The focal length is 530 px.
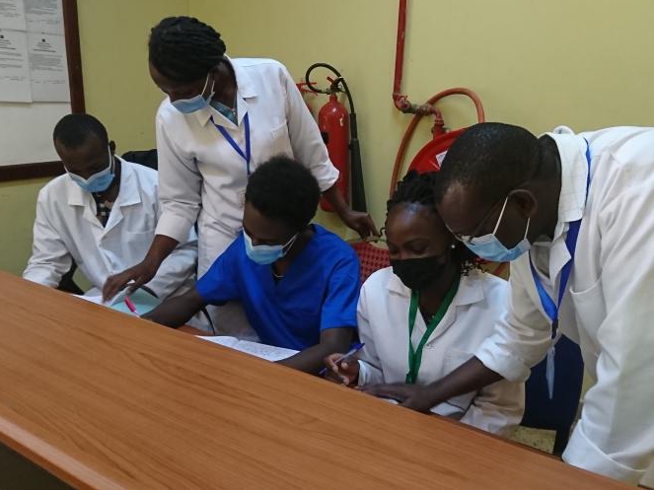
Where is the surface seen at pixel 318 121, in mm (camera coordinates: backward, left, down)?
(-2557, 42, -596)

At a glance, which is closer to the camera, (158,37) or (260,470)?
(260,470)

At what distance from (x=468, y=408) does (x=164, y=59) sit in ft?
3.76

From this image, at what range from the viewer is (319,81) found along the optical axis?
2.65m

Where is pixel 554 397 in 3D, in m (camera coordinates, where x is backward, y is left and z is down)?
(-1.29, -0.56, 0.38)

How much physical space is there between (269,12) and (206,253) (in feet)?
5.30

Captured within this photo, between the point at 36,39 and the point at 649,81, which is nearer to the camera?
the point at 649,81

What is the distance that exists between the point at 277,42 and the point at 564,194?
7.54ft

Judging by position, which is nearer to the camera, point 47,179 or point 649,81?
point 649,81

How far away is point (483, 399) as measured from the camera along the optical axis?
1.17 meters

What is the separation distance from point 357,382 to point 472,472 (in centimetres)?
58

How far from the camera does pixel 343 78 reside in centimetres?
255

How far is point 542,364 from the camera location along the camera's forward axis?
51.1 inches

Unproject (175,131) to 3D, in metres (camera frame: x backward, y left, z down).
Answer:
(-1.62, 0.46, -0.34)

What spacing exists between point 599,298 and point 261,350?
2.66ft

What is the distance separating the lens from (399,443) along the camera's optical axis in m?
0.71

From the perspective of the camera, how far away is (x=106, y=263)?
6.42ft

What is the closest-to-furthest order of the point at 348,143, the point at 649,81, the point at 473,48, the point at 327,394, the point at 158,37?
1. the point at 327,394
2. the point at 158,37
3. the point at 649,81
4. the point at 473,48
5. the point at 348,143

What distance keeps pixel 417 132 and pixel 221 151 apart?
3.58 ft

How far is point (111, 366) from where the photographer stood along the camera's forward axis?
2.99ft

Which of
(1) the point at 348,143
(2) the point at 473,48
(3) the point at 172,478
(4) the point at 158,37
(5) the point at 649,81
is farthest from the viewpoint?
(1) the point at 348,143

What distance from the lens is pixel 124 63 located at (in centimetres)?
275

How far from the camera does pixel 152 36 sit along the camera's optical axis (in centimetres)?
141
